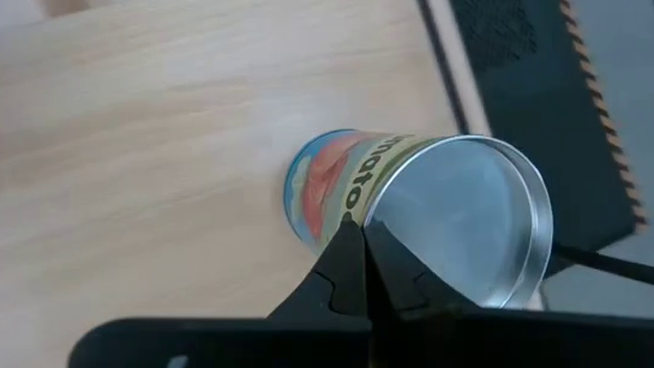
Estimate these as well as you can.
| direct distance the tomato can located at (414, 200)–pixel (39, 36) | 21.3 centimeters |
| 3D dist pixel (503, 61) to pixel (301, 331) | 66.2 centimeters |
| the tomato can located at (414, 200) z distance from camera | 13.5 centimeters |
